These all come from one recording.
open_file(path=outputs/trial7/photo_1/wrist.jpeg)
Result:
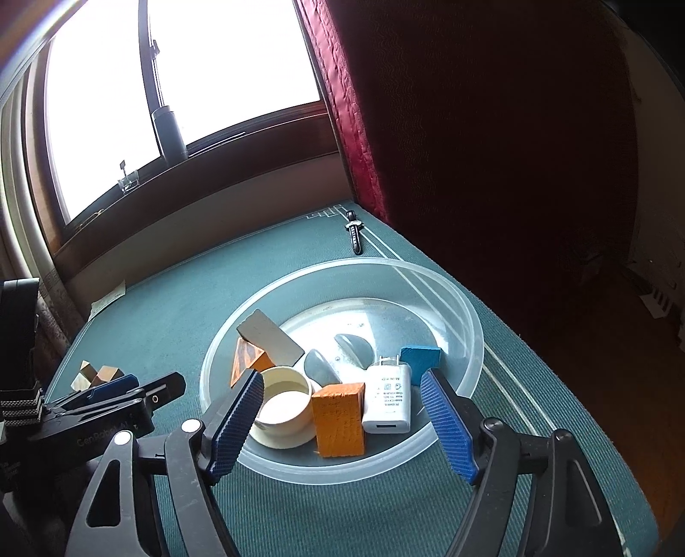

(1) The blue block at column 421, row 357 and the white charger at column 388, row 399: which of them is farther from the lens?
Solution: The blue block
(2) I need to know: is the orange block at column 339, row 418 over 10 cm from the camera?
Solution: Yes
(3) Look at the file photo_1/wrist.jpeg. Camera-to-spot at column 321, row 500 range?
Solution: About 13.1 cm
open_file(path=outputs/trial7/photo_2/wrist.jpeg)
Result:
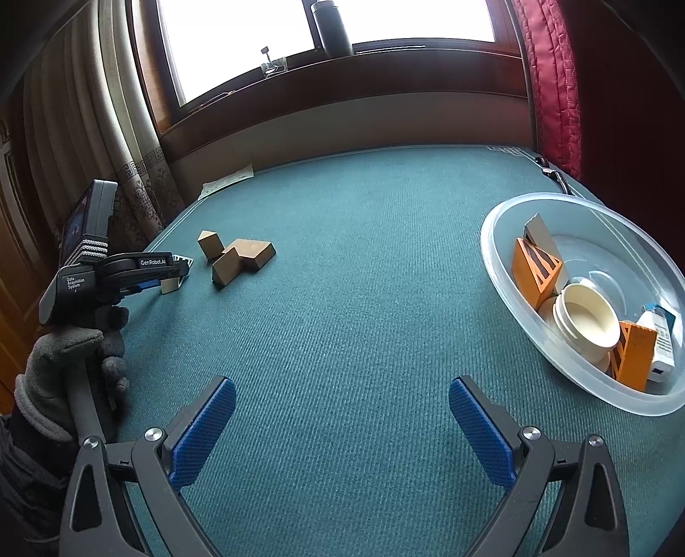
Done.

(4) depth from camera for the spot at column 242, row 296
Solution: About 22.9 cm
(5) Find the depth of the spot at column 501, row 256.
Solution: About 17.6 cm
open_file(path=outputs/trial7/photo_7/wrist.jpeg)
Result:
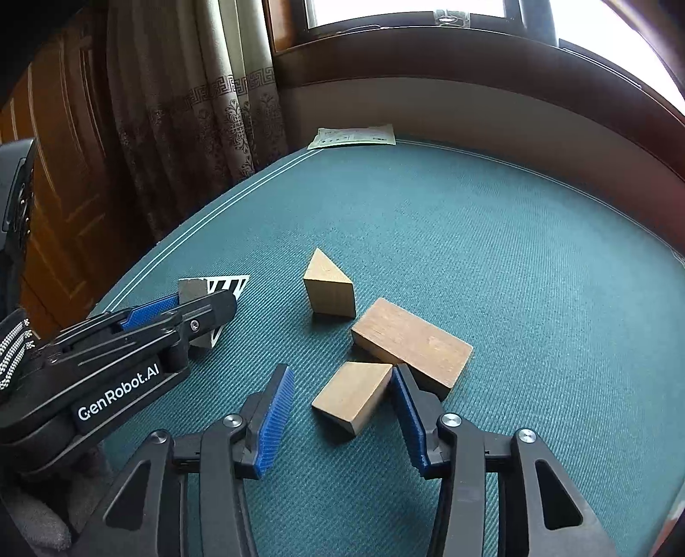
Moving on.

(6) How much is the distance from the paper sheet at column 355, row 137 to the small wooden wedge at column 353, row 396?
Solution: About 43.3 cm
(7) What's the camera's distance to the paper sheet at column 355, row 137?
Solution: About 39.3 cm
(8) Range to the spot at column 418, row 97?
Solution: About 37.0 cm
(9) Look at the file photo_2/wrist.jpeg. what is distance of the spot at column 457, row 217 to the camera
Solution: About 24.8 cm
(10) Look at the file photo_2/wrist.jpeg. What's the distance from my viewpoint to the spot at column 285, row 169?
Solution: About 51.5 cm
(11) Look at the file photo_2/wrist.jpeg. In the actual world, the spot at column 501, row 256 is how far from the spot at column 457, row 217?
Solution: About 9.0 cm
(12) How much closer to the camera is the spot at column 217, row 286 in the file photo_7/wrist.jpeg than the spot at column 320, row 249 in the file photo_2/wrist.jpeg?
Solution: 11.2 cm
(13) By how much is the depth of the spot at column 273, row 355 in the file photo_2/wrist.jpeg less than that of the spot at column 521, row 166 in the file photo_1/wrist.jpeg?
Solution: 26.6 cm
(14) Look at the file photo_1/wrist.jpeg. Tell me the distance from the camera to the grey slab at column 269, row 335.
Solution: About 23.0 cm
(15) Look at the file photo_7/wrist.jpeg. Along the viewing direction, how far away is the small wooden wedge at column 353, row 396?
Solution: About 10.5 cm
